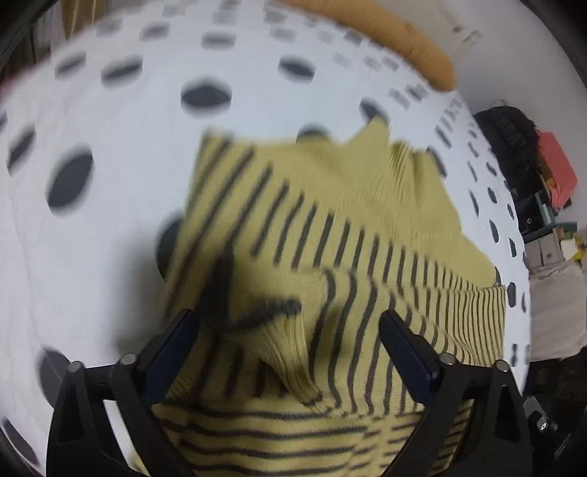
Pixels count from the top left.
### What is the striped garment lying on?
It is lying on a white cover with dark spots.

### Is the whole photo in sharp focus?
No, parts of it are blurry

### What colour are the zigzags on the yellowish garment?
The garment has dark stripes rather than zigzags.

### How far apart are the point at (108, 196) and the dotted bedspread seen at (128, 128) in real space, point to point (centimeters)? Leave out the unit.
8.1

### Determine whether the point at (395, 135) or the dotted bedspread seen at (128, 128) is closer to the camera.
dotted bedspread seen at (128, 128)

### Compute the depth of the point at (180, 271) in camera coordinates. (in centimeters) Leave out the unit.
14.3

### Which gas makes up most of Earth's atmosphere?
Nitrogen

